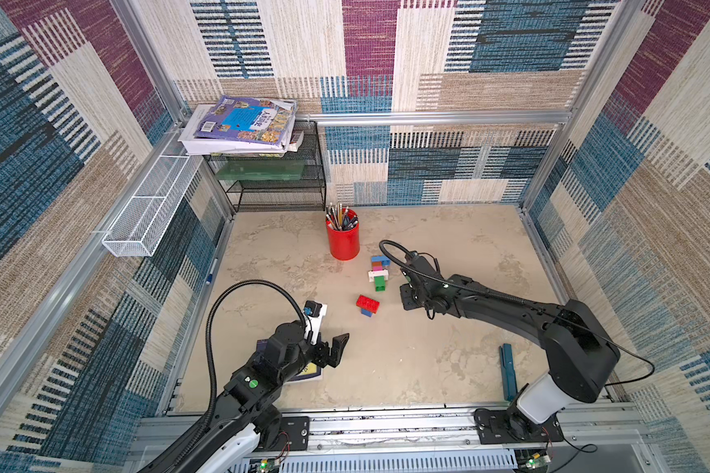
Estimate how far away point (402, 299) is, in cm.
80.5
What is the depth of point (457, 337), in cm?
90.5
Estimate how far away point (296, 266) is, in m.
1.062
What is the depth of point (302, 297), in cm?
99.1
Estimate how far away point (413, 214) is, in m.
1.226
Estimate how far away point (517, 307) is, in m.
0.528
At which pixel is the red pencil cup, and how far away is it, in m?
(344, 245), 1.031 m
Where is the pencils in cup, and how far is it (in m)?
(339, 217), 1.025 m
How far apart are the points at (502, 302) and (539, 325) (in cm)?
7.8
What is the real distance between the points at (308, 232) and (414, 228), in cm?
39.8
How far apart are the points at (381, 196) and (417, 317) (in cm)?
51.4
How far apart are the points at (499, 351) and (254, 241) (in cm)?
88.7
